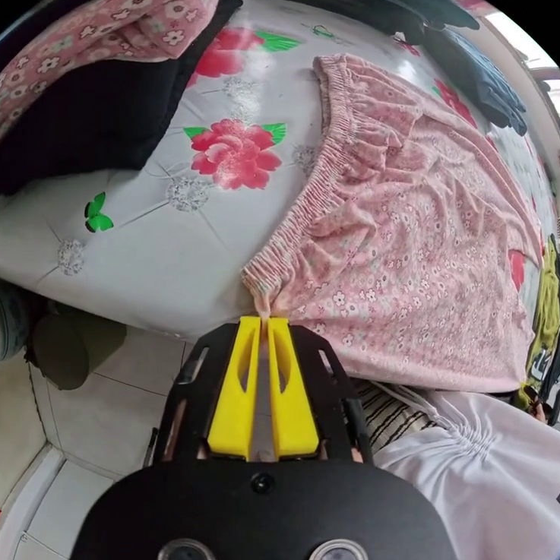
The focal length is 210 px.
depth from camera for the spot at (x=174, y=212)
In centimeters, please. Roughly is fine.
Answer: 15
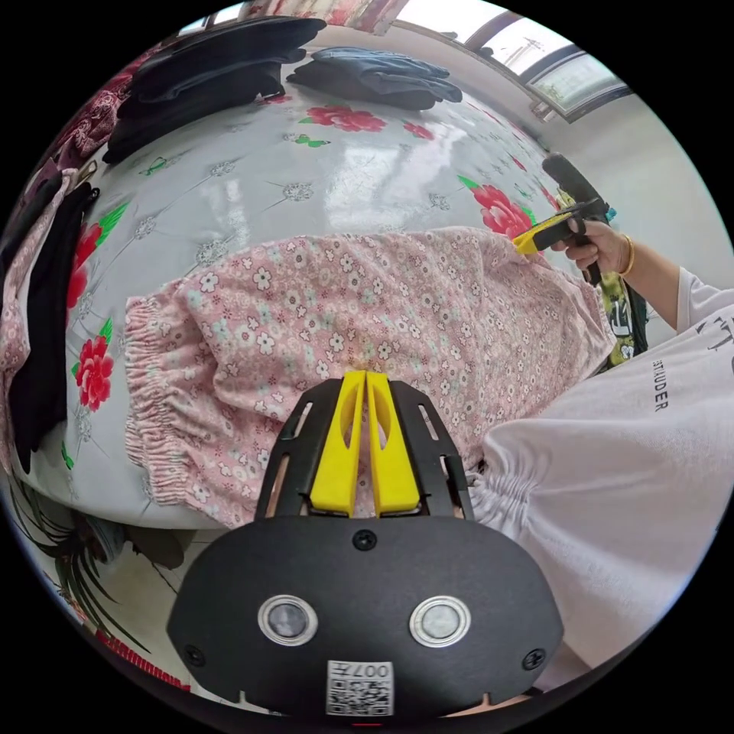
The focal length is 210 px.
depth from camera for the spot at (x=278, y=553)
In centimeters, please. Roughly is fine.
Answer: 4
